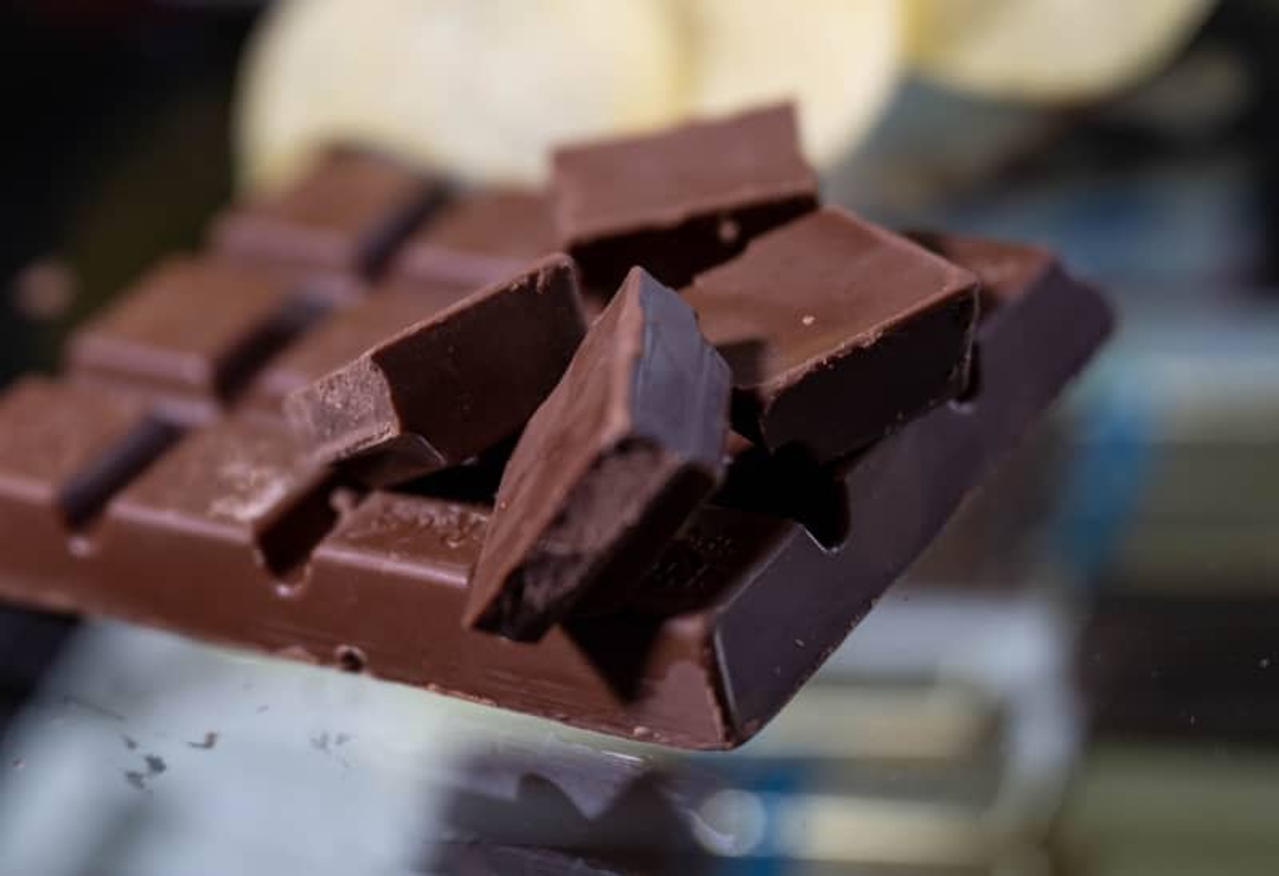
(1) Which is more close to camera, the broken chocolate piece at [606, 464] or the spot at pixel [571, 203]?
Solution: That's the broken chocolate piece at [606, 464].
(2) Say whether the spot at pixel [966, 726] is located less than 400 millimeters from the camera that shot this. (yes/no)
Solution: Yes
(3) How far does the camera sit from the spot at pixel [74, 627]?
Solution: About 20.6 centimeters from the camera.
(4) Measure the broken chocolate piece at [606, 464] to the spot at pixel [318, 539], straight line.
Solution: 4.0 centimeters or so.
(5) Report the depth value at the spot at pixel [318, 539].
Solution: Its depth is about 19.4 centimeters.
